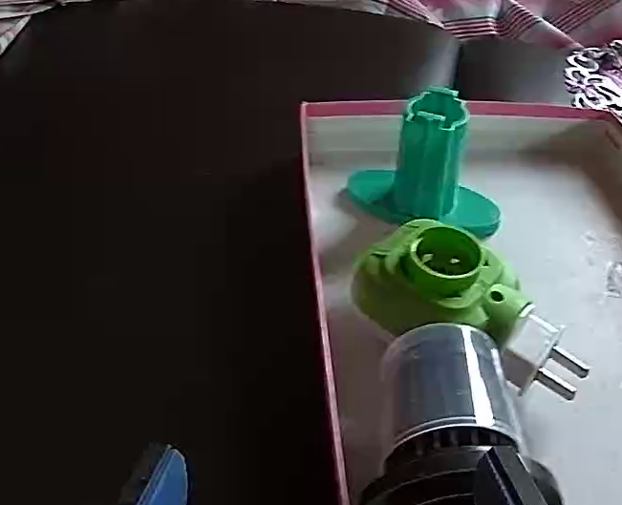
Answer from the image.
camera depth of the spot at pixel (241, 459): 20 cm.
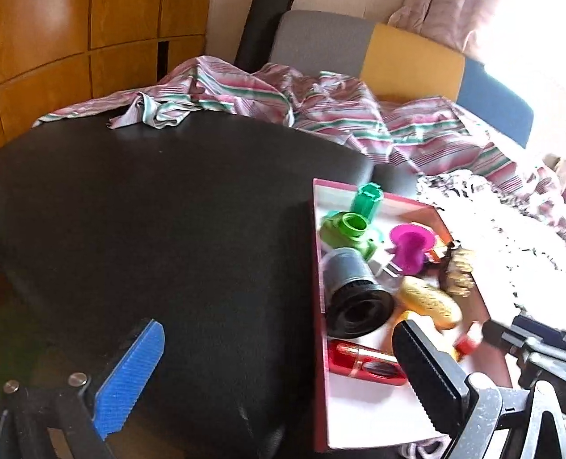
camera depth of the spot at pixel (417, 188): 46 cm.
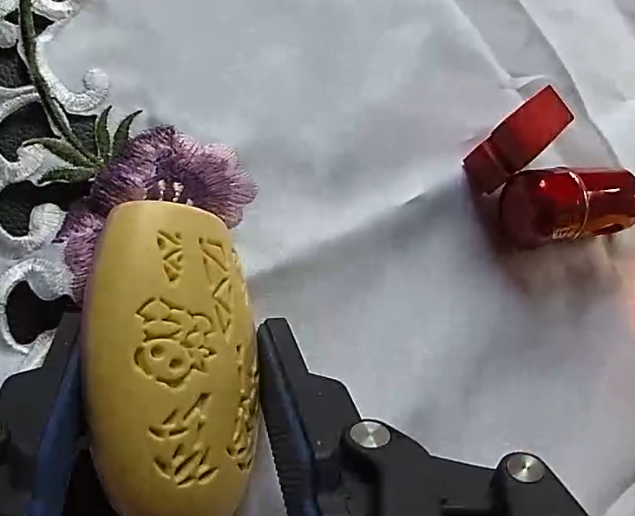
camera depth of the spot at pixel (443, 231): 17 cm.
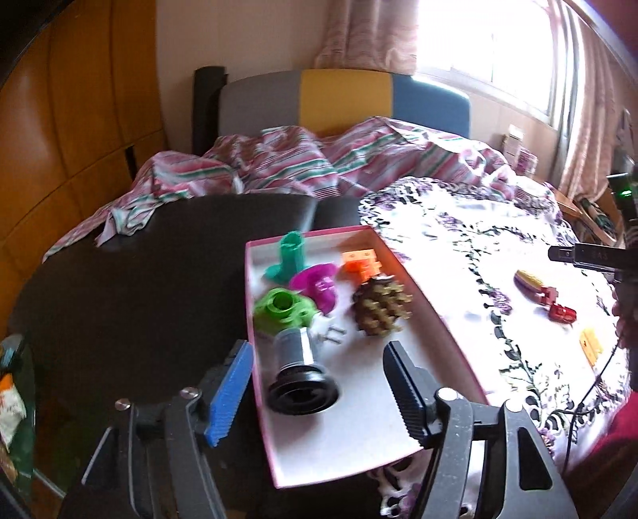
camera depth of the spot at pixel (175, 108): 100 cm.
